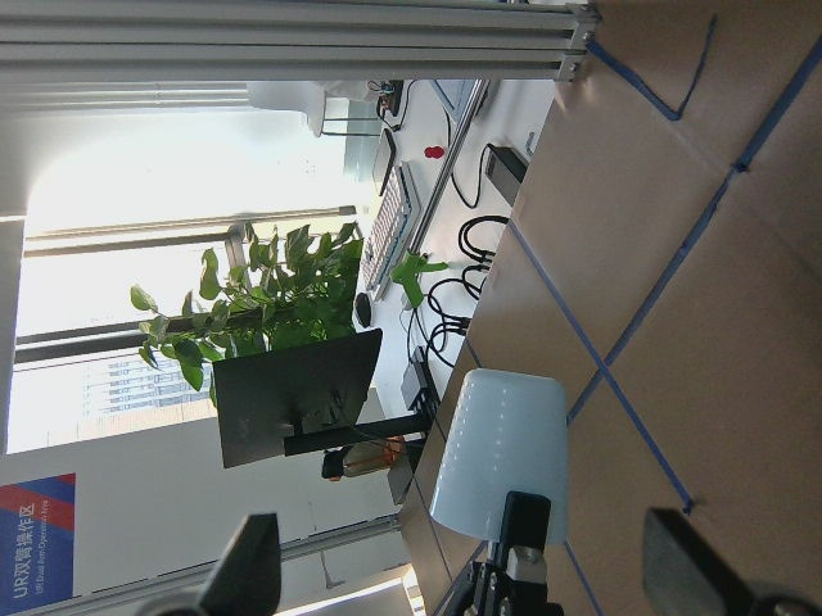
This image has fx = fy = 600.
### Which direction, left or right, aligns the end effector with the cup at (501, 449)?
right

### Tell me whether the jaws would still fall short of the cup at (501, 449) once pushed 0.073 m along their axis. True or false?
True.

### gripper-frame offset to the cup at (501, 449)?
Right: 0.034 m, down: 0.034 m and forward: 0.152 m.

